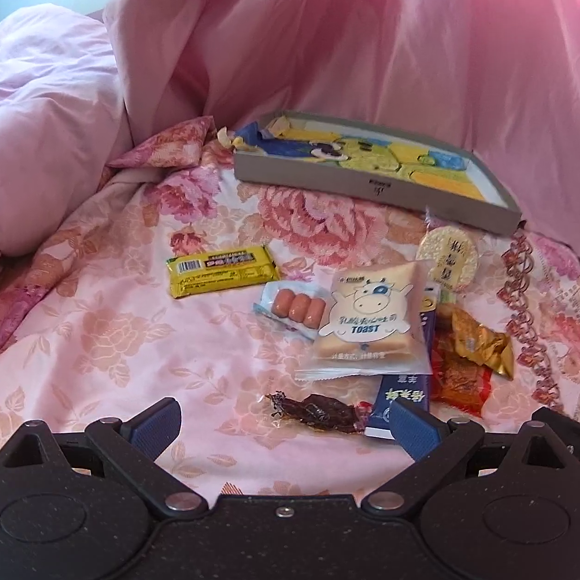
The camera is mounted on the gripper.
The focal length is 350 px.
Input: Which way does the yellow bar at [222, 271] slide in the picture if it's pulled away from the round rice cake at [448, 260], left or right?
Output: Left
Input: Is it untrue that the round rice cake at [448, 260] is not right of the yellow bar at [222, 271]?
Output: Yes
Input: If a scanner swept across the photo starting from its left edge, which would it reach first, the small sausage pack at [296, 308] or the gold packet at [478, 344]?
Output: The small sausage pack
